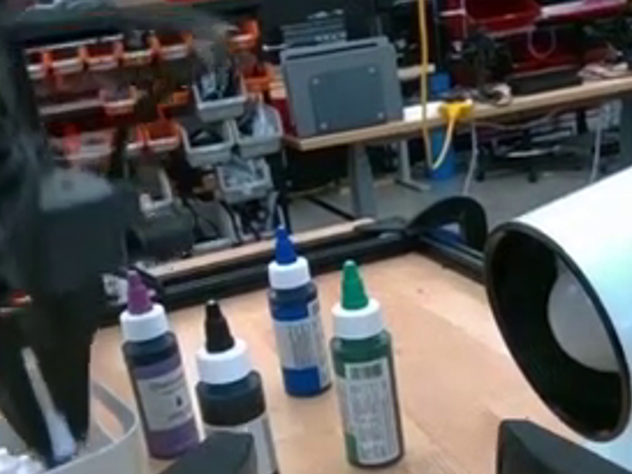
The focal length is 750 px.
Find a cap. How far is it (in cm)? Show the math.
Pixel: (357, 313)
Edge pixels: (358, 271), (358, 338)
Span in pixels = 338 - 271 = 67 px
Actual span ≈ 3.6 cm
Distance = focal length · actual span / span in pixels = 750 · 3.6 / 67 = 40.3 cm
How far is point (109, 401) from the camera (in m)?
0.404
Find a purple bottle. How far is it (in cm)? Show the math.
Pixel: (151, 347)
Edge pixels: (128, 371), (182, 358)
Span in pixels = √((182 - 128)² + (371 - 358)²) = 56 px
Actual span ≈ 3.4 cm
Distance = focal length · actual span / span in pixels = 750 · 3.4 / 56 = 45.5 cm
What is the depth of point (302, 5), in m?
3.327
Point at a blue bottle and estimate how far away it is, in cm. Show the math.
Pixel: (290, 280)
Edge pixels: (280, 230), (311, 393)
Span in pixels = √((311 - 280)² + (393 - 230)²) = 166 px
Actual span ≈ 11.6 cm
Distance = focal length · actual span / span in pixels = 750 · 11.6 / 166 = 52.4 cm
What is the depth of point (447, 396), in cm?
49.6
